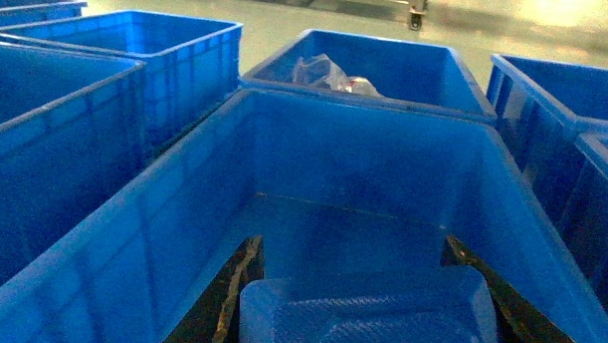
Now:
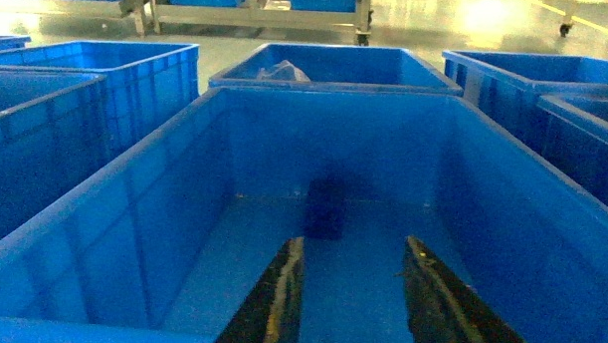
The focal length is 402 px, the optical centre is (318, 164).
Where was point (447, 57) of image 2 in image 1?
[495, 62]
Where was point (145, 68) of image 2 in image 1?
[186, 51]
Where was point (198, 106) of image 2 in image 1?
[224, 113]
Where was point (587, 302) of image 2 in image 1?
out of view
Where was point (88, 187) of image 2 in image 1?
[101, 217]
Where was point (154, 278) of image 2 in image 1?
[163, 285]
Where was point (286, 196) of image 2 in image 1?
[304, 200]
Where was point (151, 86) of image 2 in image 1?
[191, 69]
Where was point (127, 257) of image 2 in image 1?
[136, 273]
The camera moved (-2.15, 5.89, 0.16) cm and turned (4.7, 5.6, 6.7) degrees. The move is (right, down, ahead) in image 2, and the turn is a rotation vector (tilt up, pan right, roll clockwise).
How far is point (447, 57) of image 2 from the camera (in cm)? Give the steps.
In image 1: (495, 62)
Lens distortion: small
With the camera's turn undone = (495, 62) rotated by (-4.7, -5.6, -6.7) degrees = (437, 83)
Disparity in y = 83 - 57 = 26 px
Pixels from centre = 83 - 164 = -81 px
Depth = (focal length * move down - pixels from centre * move ahead) / disparity = (402 * 5.89 - (-81) * 0.16) / 26 = (2367.78 - (-12.96)) / 26 = 2380.74 / 26 = 91.6 cm
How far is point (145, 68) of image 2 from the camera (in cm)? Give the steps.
In image 1: (186, 51)
Lens distortion: small
With the camera's turn undone = (186, 51) rotated by (-4.7, -5.6, -6.7) degrees = (133, 101)
Disparity in y = 101 - 68 = 33 px
Pixels from centre = 101 - 164 = -63 px
Depth = (focal length * move down - pixels from centre * move ahead) / disparity = (402 * 5.89 - (-63) * 0.16) / 33 = (2367.78 - (-10.08)) / 33 = 2377.86 / 33 = 72.1 cm
